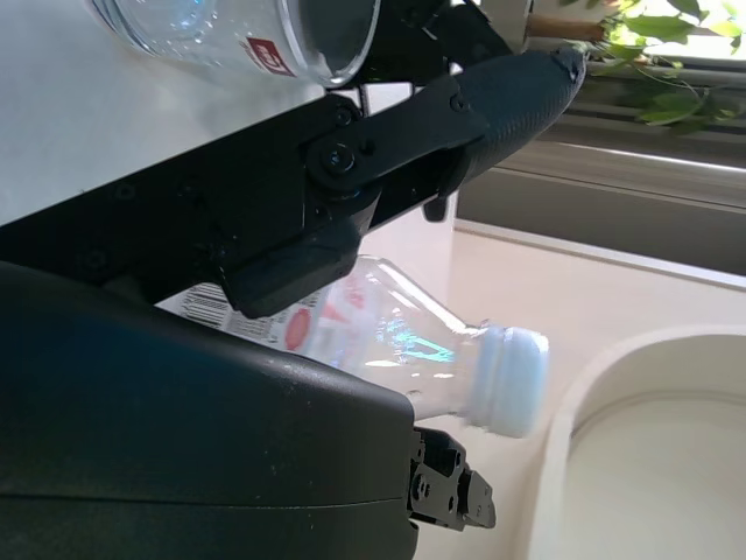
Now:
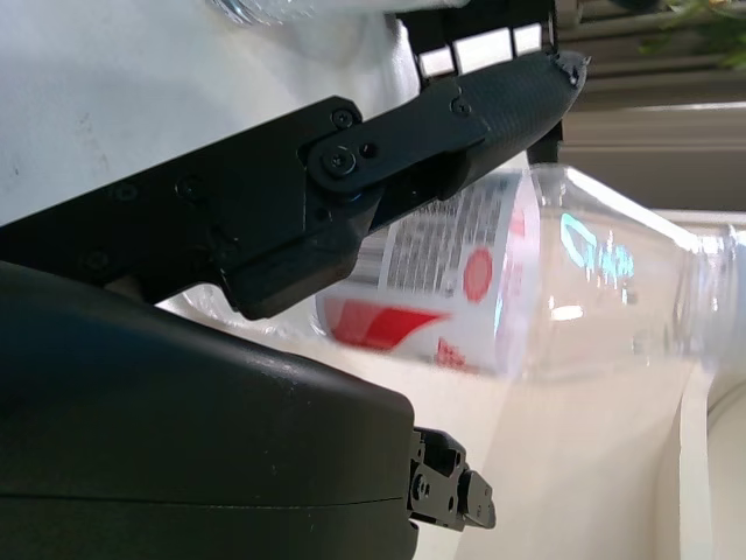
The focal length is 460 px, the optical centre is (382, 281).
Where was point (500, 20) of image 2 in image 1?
[405, 74]
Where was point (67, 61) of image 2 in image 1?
out of view
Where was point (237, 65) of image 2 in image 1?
[134, 95]
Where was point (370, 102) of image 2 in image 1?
hidden
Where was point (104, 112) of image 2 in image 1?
out of view
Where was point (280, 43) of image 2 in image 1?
[184, 75]
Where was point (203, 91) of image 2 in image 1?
[95, 118]
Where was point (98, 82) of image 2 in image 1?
out of view
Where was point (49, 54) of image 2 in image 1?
out of view
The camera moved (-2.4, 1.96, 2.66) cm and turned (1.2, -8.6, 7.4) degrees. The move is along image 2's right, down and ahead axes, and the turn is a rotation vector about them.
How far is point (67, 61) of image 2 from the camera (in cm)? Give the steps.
In image 1: out of view, so can't triangulate
Depth ≈ 11.3 cm
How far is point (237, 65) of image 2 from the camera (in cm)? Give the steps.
In image 1: (134, 95)
Lens distortion: small
Without the rotation = (134, 95) rotated by (-1.2, 8.6, -7.4) degrees = (199, 145)
Parallax in y = 145 − 65 = 80 px
Pixels from centre = 145 − 281 = -136 px
Depth = (focal length × move down − pixels from centre × move ahead) / parallax = (460 × 1.96 − (-136) × 2.66) / 80 = (901.6 − (-361.76)) / 80 = 1263.36 / 80 = 15.8 cm
